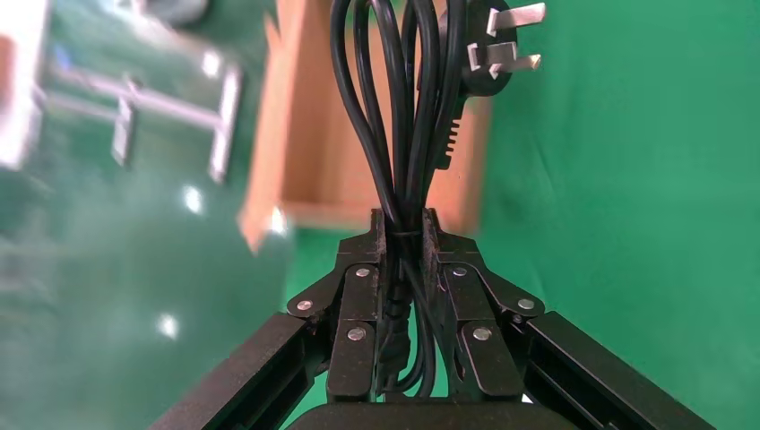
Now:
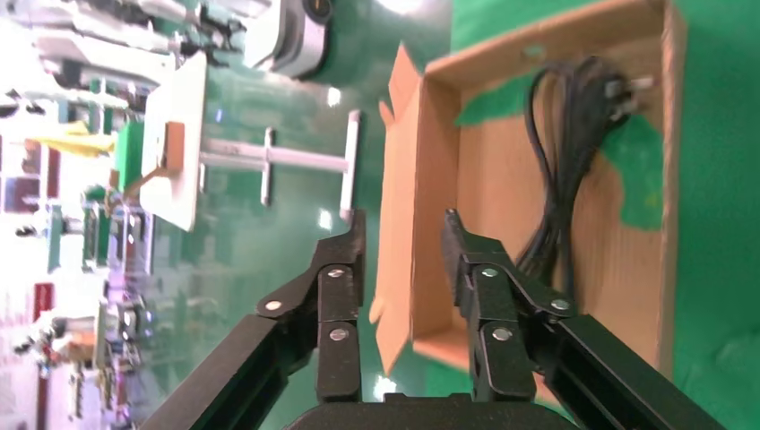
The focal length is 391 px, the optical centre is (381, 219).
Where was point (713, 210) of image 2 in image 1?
[514, 87]
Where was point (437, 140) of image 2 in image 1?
[314, 39]
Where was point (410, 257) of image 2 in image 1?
[280, 140]
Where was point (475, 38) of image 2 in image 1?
out of view
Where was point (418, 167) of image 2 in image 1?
[295, 59]
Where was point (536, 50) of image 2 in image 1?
out of view
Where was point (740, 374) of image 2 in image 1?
[521, 203]
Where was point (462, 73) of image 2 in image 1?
out of view
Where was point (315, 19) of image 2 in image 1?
out of view
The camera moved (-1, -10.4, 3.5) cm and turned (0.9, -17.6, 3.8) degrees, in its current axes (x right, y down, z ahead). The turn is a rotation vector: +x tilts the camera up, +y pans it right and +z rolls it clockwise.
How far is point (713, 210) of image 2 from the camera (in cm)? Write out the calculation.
Same point in image 1: (514, 87)
Lens distortion: small
Without the rotation = (514, 87) rotated by (-0.9, 17.6, -3.8) degrees = (656, 58)
Shift in y = 58 − 210 = -152 px
Pixels from centre = 58 − 219 = -161 px
Depth = (focal length × move down − pixels from centre × move ahead) / shift = (391 × (-10.4) − (-161) × 3.5) / (-152) = (-4066.4 − (-563.5)) / (-152) = -3502.9 / (-152) = 23.0 cm
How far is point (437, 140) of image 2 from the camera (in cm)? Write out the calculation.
Same point in image 1: (314, 39)
Lens distortion: small
Without the rotation = (314, 39) rotated by (-0.9, 17.6, -3.8) degrees = (424, 49)
Shift in y = 49 − 140 = -91 px
Pixels from centre = 49 − 219 = -170 px
Depth = (focal length × move down − pixels from centre × move ahead) / shift = (391 × (-10.4) − (-170) × 3.5) / (-91) = (-4066.4 − (-595)) / (-91) = -3471.4 / (-91) = 38.1 cm
